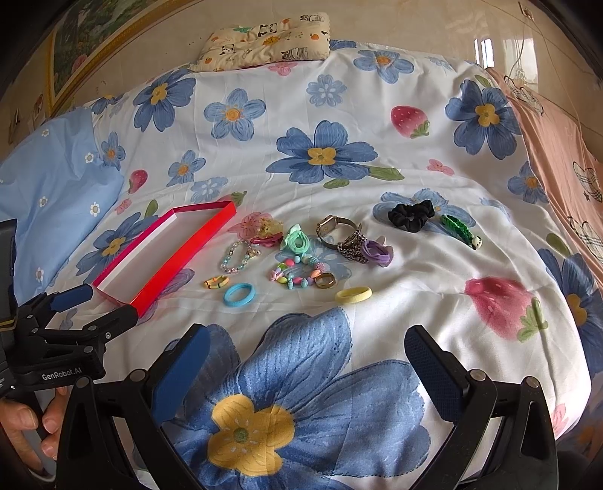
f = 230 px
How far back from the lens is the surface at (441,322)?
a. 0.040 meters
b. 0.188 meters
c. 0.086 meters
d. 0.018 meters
b

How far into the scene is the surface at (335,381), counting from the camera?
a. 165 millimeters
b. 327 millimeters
a

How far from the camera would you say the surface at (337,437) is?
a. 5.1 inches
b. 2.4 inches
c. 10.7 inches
a

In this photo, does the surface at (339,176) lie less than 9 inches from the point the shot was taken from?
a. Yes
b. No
b

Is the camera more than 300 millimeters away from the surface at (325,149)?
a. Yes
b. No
a

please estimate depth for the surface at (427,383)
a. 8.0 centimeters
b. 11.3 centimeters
a

